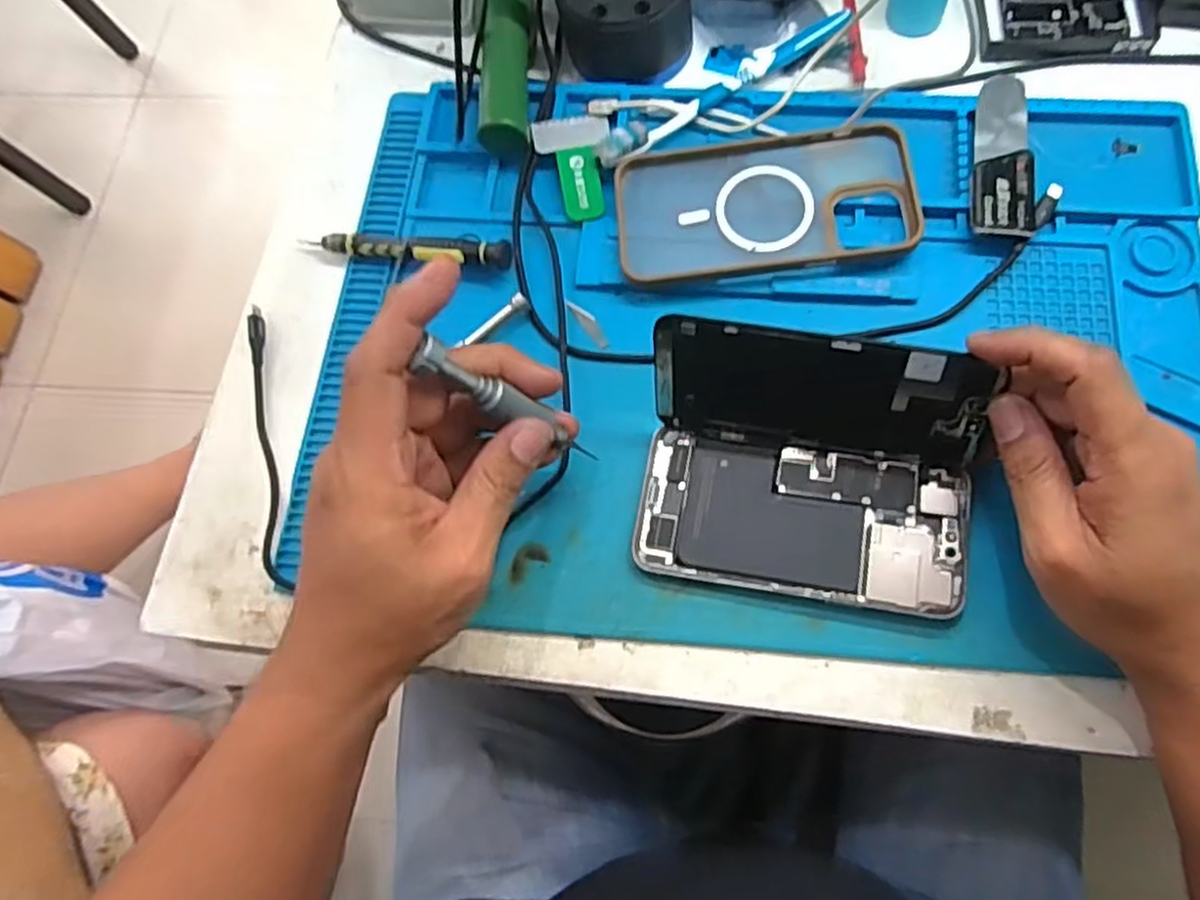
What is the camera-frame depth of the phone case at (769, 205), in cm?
41.2
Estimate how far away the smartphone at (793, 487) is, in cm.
33.6
